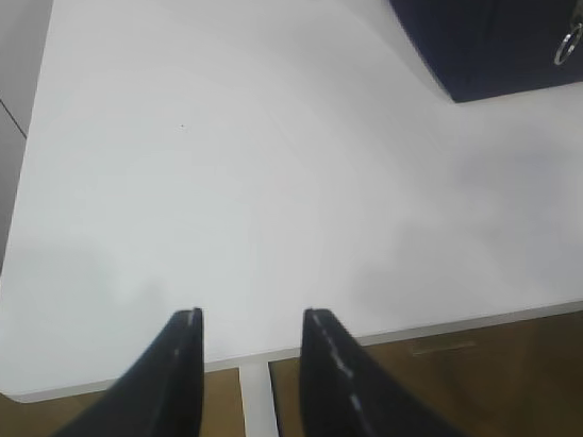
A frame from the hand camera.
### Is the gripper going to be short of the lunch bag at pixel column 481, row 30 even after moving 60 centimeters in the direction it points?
nope

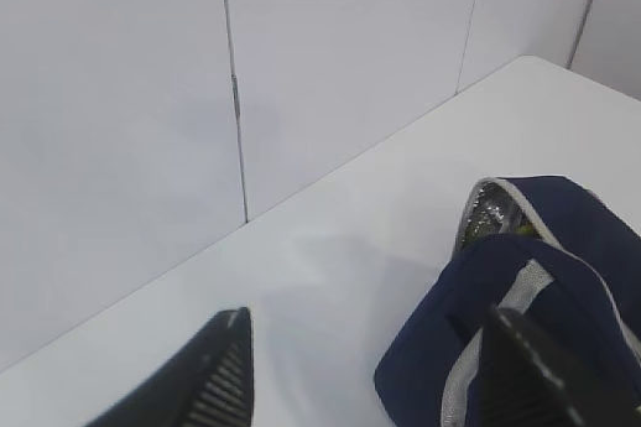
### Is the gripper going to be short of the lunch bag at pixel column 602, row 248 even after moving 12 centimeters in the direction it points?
yep

